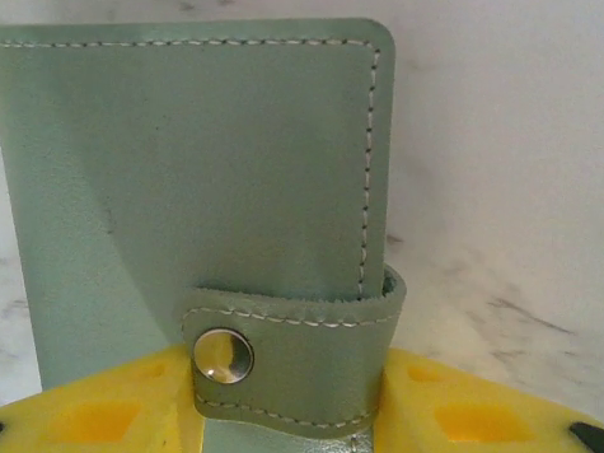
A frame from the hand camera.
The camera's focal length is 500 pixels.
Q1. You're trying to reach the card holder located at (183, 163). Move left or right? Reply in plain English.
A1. The answer is left.

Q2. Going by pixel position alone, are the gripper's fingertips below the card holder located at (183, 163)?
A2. Yes.

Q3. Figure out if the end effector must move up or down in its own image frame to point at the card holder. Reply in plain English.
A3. That's a move up.

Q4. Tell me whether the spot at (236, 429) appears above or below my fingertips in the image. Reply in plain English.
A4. The spot at (236, 429) appears below the fingertips in the image.

